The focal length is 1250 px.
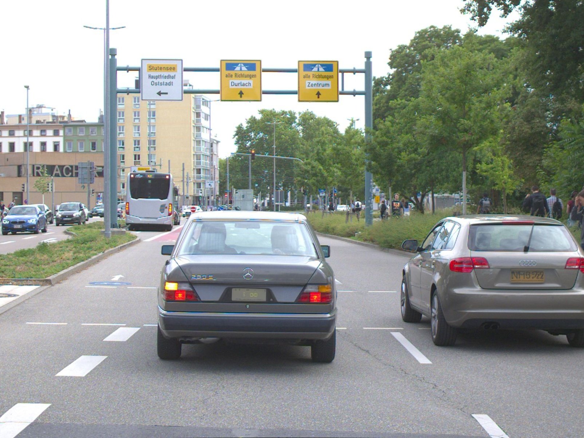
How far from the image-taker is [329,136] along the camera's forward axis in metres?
73.5

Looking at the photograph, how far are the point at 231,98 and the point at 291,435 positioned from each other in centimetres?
4398

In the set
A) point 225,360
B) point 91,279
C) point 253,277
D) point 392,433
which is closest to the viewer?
point 392,433

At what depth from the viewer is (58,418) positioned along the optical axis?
8.60 meters

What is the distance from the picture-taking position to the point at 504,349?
13487mm

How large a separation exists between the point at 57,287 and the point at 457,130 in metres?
14.2

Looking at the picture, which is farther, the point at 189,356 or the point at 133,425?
the point at 189,356

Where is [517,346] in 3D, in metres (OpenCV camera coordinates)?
(2.46, 1.39, 13.73)

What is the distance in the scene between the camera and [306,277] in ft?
34.8

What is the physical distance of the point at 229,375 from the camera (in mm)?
10868

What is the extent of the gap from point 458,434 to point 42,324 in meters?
7.68

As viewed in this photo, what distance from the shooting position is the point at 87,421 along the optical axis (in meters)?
8.49

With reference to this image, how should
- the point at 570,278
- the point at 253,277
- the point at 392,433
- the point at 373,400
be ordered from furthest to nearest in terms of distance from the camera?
1. the point at 570,278
2. the point at 253,277
3. the point at 373,400
4. the point at 392,433

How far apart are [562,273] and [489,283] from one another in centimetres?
74

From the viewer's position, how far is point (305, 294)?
10614mm

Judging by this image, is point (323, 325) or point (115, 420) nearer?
point (115, 420)

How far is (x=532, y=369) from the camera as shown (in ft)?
39.4

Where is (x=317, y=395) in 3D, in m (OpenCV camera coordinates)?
(0.20, 1.38, 9.84)

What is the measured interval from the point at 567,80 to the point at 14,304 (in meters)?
29.7

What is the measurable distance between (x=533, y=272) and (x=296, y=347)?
3126 millimetres

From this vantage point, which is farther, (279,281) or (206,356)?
(206,356)

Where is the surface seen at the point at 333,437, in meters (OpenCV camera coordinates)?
(0.27, 1.40, 8.12)

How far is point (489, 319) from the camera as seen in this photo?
41.3 feet
